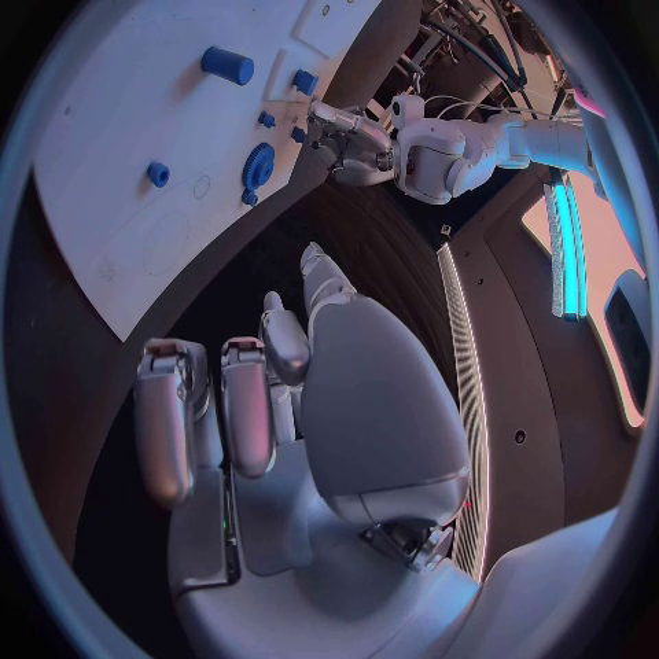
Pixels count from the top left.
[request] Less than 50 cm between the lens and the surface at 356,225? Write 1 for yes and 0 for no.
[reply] 0
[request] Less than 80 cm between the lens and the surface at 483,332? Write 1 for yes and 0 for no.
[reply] 0
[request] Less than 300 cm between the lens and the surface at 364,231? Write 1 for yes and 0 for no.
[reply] 1
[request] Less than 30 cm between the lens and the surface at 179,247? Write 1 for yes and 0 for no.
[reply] 1
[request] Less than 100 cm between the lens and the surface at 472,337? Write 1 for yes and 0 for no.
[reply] 0
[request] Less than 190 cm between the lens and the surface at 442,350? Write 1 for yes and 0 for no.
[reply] 1
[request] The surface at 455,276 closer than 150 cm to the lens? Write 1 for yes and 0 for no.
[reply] 0
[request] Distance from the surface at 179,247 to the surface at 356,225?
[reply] 129 cm
